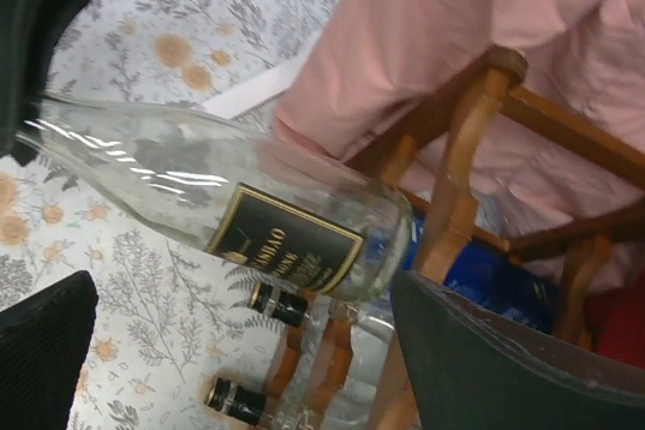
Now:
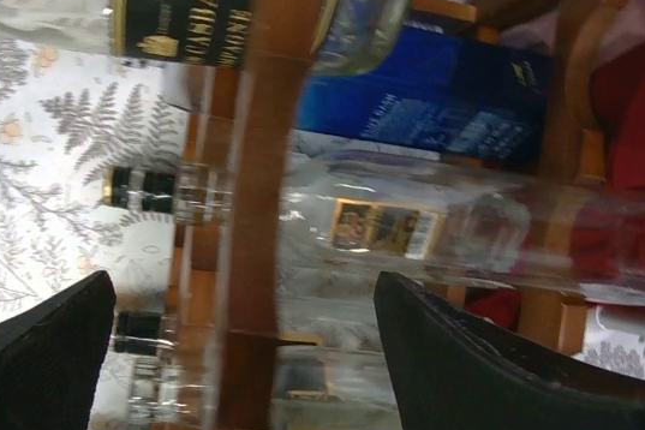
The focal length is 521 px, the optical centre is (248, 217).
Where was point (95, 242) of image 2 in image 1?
[223, 332]
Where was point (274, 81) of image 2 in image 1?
moved
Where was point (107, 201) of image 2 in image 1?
[250, 303]
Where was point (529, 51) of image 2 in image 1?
[543, 279]
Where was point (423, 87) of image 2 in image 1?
[474, 282]
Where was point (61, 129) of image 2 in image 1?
hidden
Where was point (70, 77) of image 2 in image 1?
hidden
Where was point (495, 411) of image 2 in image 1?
on the gripper
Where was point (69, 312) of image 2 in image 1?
on the gripper
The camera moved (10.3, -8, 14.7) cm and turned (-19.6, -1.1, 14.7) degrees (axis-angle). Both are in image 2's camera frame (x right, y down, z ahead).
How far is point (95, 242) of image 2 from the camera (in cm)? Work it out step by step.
Same point in image 1: (223, 332)
Lens distortion: small
Corrected for the turn = (223, 332) rotated by (19.6, 1.1, -14.7) degrees = (240, 155)
Parallax in x = 240 - 95 = 145 px
Pixels from centre = 240 - 248 = -8 px
Depth = (focal length * move right - pixels from centre * move ahead) / parallax = (521 * 10.3 - (-8) * 14.7) / 145 = (5366.3 - (-117.6)) / 145 = 5483.9 / 145 = 37.8 cm
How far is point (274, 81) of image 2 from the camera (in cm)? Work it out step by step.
Same point in image 1: it moved, so can't triangulate
Depth by eye ~ 13.4 cm
